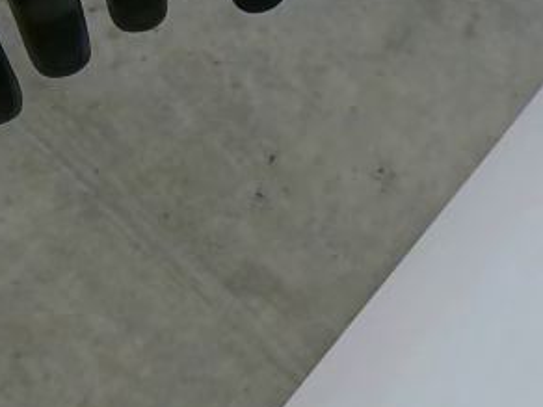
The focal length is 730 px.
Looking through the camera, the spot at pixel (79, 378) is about 62.5 cm away.
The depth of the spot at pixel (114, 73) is 68.8 cm.
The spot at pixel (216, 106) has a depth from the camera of 71.5 cm.
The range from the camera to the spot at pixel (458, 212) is 72.6 cm.
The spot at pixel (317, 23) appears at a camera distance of 76.7 cm.
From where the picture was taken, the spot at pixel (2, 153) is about 64.2 cm away.
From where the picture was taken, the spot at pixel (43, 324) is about 62.5 cm away.
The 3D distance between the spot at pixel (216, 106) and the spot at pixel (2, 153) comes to 20.0 cm.
